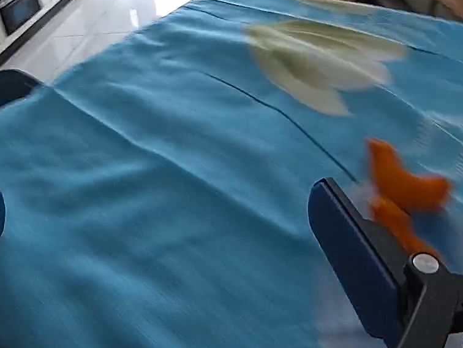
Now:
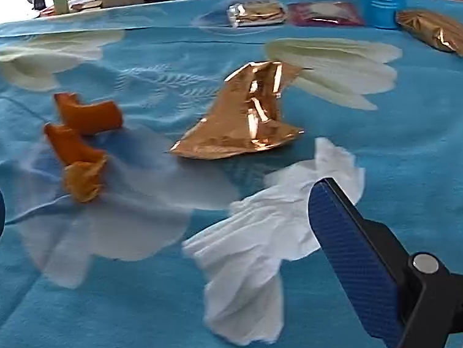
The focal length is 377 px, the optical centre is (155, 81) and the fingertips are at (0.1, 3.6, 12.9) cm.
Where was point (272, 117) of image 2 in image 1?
out of view
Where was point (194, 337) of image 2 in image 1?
out of view
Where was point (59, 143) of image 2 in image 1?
[392, 229]
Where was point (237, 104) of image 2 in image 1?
out of view
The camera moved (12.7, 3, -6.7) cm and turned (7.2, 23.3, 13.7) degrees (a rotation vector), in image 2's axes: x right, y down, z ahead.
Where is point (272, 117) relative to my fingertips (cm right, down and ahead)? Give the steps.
Match in image 1: out of view, so can't triangulate
Depth: about 22.2 cm
Right of the camera: about 7.2 cm
Down from the camera: about 2.2 cm
Offset = (right, down, depth) - fingertips = (7.2, 2.2, 22.2) - (0.1, 3.6, 12.9) = (7.1, -1.4, 9.3) cm
Would the fingertips close on that exact spot? no
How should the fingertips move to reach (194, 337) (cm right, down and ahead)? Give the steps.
Match in image 1: out of view, so can't triangulate
Depth: about 12.8 cm
Right of the camera: about 1.6 cm
Down from the camera: about 10.4 cm
Offset = (right, down, depth) - fingertips = (1.6, 10.4, 12.8) - (0.1, 3.6, 12.9) = (1.5, 6.8, -0.1) cm
Would the fingertips close on that exact spot? no
